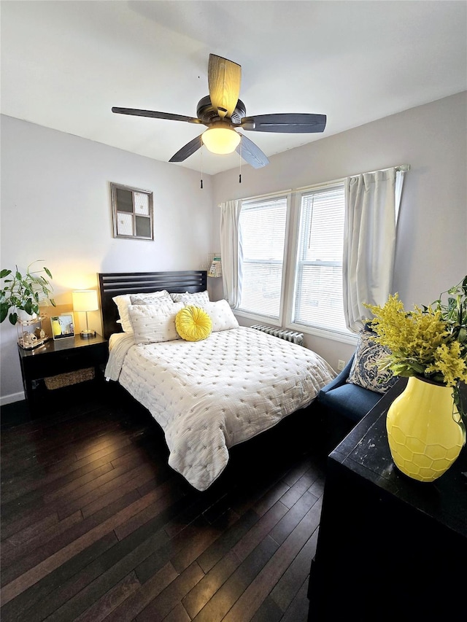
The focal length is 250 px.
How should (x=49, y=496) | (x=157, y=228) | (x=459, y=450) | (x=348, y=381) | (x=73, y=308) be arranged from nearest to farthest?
(x=459, y=450) < (x=49, y=496) < (x=348, y=381) < (x=73, y=308) < (x=157, y=228)

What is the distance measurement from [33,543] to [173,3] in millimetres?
2808

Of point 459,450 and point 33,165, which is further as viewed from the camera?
point 33,165

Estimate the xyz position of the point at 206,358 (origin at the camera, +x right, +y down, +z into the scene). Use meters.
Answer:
(-0.24, 0.41, 2.17)

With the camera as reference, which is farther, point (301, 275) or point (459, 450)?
point (301, 275)

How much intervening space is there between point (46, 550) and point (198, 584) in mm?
803

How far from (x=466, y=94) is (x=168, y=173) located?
2.93m

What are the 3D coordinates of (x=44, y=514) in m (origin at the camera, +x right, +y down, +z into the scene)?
(-1.10, 1.18, 1.46)

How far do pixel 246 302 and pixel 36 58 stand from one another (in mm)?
2868

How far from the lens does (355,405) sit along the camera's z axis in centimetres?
177

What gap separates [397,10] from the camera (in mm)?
1235

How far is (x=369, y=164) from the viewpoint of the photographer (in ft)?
7.41

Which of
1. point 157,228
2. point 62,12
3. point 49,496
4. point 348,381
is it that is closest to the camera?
point 62,12

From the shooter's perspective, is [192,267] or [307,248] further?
[192,267]

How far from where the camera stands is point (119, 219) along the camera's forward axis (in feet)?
9.67

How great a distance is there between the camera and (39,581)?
45.8 inches

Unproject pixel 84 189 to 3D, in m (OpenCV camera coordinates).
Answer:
(-1.59, -1.30, 2.67)

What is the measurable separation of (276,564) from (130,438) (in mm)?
1371

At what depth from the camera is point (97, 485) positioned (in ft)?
5.45

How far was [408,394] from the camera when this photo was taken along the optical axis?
0.76m

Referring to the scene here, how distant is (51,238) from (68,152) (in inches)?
35.0

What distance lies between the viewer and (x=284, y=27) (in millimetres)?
1334

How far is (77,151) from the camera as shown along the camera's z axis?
259cm
